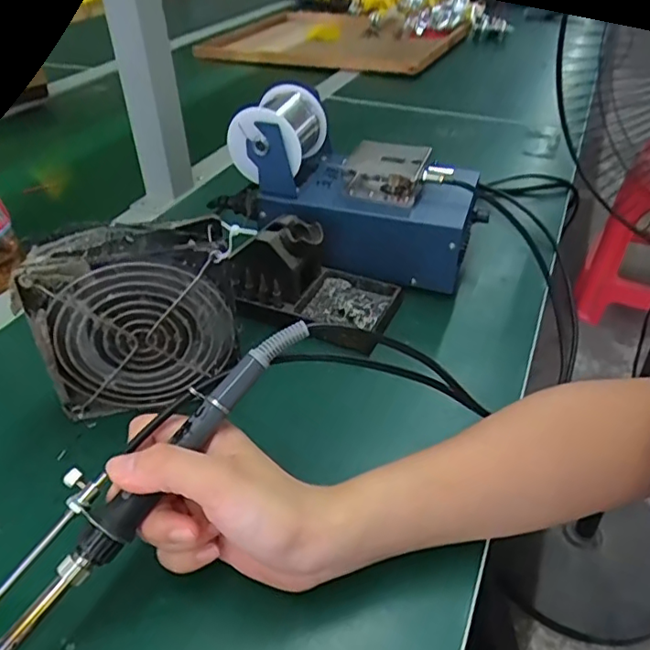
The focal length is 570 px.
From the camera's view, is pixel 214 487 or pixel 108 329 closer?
pixel 214 487

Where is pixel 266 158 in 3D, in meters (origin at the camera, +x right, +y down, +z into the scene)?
(-0.049, -0.139, 0.480)

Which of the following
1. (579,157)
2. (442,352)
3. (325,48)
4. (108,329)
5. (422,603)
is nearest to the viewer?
(422,603)

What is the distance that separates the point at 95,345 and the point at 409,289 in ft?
0.847

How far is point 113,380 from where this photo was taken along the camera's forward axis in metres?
0.374

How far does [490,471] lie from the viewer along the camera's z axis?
0.980ft

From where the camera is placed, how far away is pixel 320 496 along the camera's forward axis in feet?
0.927

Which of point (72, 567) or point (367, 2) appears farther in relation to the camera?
point (367, 2)

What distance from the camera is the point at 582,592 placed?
98.7cm

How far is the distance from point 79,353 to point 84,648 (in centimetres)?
16.3

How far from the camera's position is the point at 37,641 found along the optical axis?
27.7 centimetres

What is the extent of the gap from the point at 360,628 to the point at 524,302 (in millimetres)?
306

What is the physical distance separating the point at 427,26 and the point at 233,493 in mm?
1373

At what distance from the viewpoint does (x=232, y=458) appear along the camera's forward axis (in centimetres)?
26.9

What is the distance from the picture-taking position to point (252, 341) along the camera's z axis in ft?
1.554

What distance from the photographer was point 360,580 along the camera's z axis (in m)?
0.299

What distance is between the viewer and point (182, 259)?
13.25 inches

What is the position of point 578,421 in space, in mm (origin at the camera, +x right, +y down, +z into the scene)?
(138, 53, 314)

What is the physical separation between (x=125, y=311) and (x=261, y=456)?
0.423ft

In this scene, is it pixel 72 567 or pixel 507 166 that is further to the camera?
pixel 507 166

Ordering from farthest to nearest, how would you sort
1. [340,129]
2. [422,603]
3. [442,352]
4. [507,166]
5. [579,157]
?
1. [340,129]
2. [507,166]
3. [579,157]
4. [442,352]
5. [422,603]

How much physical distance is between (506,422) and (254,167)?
30.0 cm

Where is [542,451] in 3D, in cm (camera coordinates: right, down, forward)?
(11.6, 6.8, 30.7)
